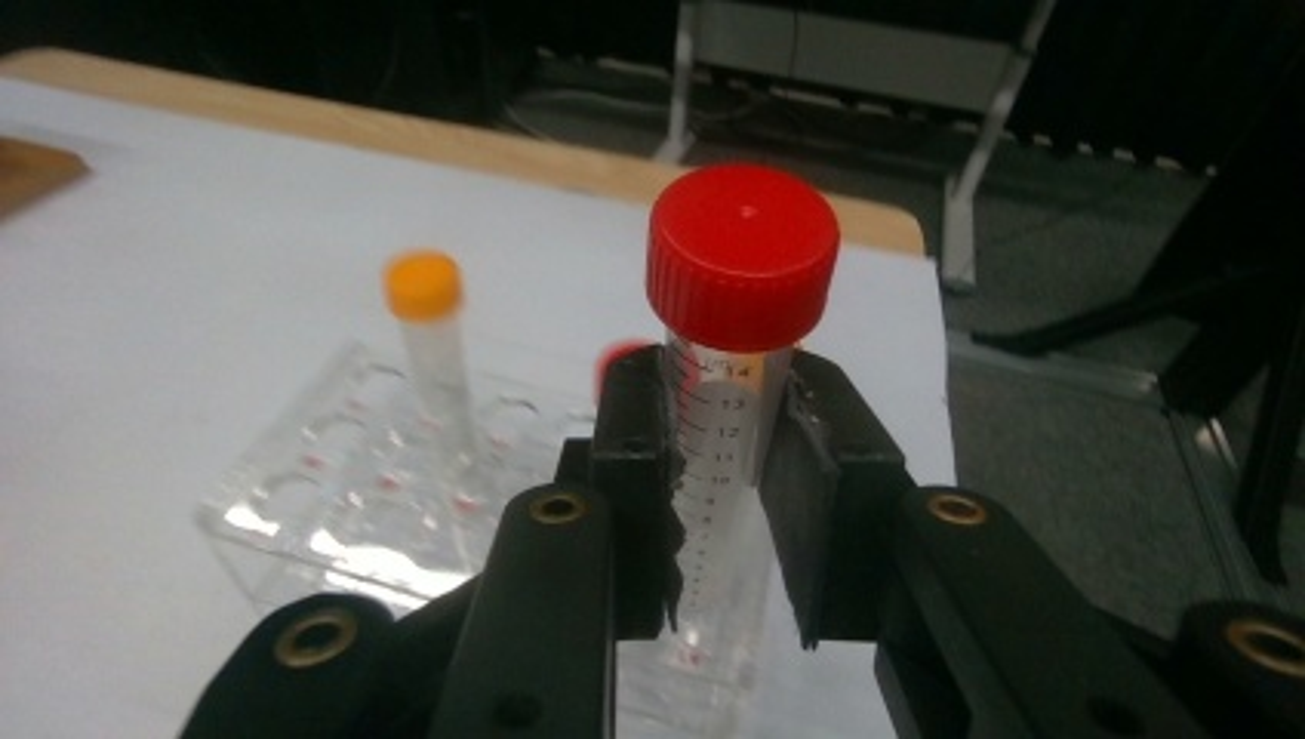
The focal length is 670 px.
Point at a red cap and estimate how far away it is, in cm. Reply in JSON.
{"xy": [746, 223], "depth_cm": 6.7}
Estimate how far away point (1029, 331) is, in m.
1.25
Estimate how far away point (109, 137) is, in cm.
46.6
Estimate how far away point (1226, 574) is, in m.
0.97
